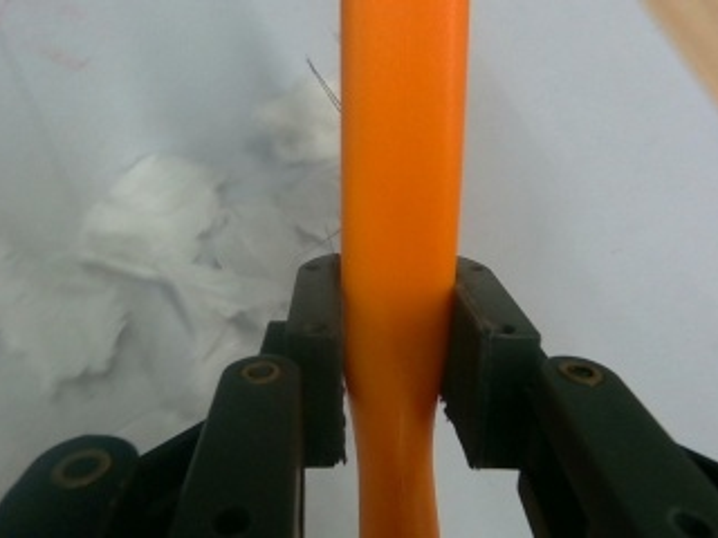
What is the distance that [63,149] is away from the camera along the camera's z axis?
19.2cm

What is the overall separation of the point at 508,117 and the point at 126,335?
0.191 m

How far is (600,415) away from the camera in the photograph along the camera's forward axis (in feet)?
0.204

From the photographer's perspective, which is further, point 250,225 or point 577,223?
point 577,223

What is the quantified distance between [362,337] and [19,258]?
0.499 feet

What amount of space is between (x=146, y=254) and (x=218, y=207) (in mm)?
34

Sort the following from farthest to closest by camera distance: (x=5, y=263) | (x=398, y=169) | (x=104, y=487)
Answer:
(x=5, y=263), (x=398, y=169), (x=104, y=487)

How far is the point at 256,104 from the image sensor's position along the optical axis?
0.693 ft

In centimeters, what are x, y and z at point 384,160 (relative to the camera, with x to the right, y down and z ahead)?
(0.4, -1.9, 8.4)

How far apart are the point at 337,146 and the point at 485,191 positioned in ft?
0.225

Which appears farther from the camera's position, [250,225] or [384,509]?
[250,225]

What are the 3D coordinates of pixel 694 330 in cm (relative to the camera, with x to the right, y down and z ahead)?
(15.0, 2.8, 22.1)

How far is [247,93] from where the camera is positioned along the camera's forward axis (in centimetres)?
21.2

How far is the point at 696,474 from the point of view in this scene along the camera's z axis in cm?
5.3

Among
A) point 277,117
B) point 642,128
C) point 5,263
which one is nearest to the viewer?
point 5,263

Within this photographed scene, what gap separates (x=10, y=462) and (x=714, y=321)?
288 mm

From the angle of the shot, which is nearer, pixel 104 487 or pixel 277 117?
pixel 104 487

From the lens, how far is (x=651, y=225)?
23.0 cm

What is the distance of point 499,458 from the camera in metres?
0.080

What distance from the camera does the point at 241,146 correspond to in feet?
0.672

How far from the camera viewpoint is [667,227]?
23.2cm

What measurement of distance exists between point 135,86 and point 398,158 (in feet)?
0.549

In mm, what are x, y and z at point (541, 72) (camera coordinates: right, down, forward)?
(90, -97, 242)
